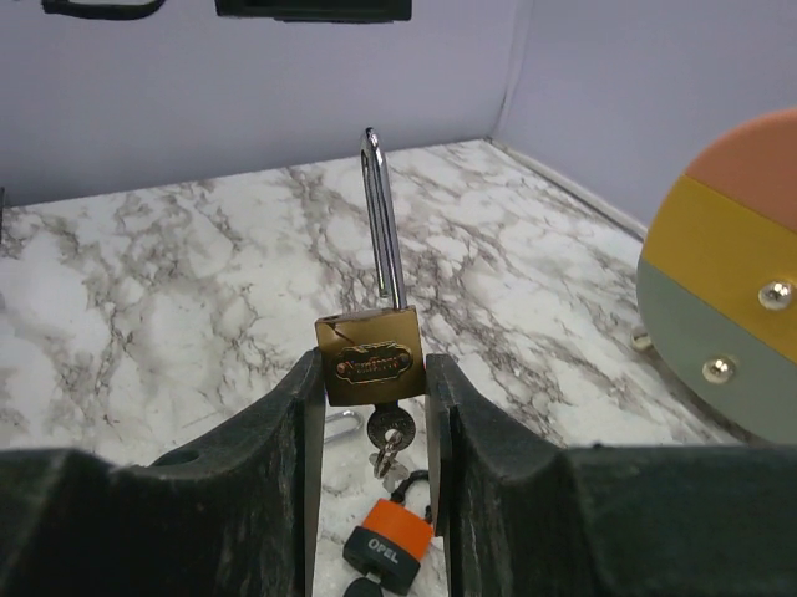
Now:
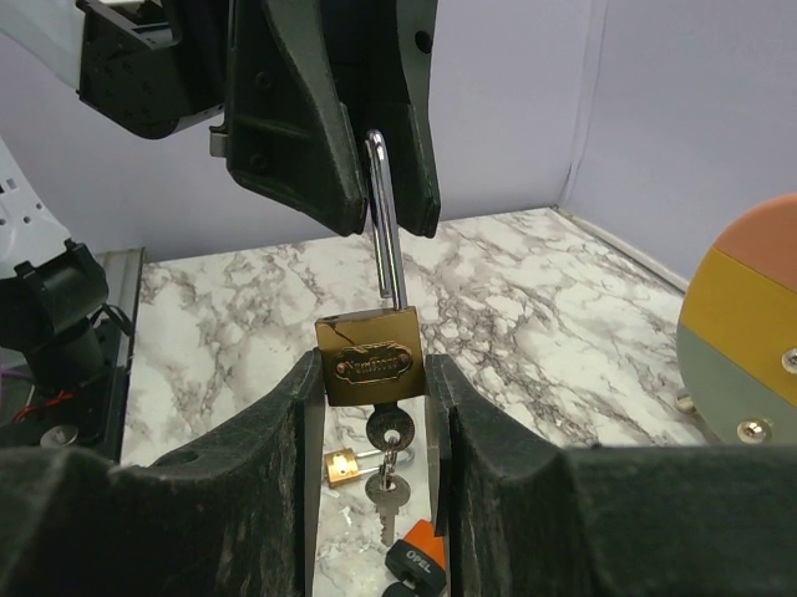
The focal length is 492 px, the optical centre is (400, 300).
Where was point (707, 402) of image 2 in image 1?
[669, 341]
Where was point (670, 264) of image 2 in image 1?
[610, 198]
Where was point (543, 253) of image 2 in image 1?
[482, 188]
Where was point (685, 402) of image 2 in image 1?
[642, 341]
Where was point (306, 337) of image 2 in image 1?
[224, 291]
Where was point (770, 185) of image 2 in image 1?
[717, 112]
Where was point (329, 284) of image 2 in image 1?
[246, 227]
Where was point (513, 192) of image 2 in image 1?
[446, 122]
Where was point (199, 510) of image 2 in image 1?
on the gripper
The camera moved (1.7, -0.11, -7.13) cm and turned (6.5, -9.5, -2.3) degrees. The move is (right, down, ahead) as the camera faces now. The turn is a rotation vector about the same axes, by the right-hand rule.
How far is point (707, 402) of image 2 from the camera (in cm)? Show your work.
Same point in image 1: (669, 341)
Lens distortion: small
Without the rotation = (669, 341) rotated by (-6.5, 9.5, 2.3) degrees = (790, 420)
Disparity in x = 790 - 707 = 83 px
Pixels from centre = 790 - 400 = 390 px
Depth = (focal length · move right - pixels from centre · move ahead) / disparity = (492 · 1.7 - 390 · (-7.13)) / 83 = (836.4 - (-2780.7)) / 83 = 3617.1 / 83 = 43.6 cm
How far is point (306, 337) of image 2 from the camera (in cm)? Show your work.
Same point in image 1: (224, 291)
Lens distortion: small
Without the rotation = (224, 291) rotated by (-6.5, 9.5, 2.3) degrees = (311, 341)
Disparity in x = 311 - 306 = 5 px, too small to triangulate
Depth ≈ 58.2 cm
